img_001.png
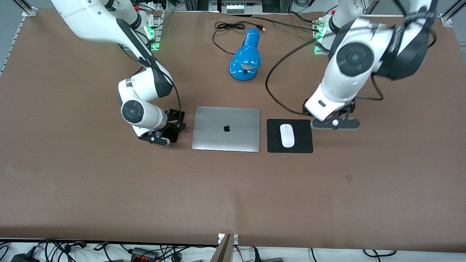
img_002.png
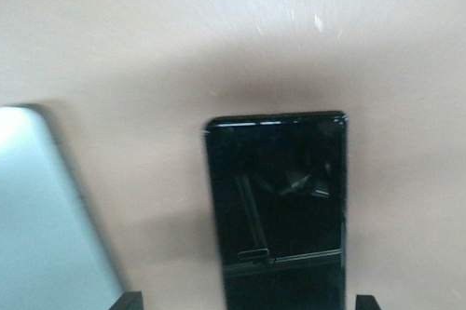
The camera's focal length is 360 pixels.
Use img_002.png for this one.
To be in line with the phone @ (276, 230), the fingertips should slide 0.4 inches to the right.
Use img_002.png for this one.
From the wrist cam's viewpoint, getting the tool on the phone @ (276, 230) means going up.
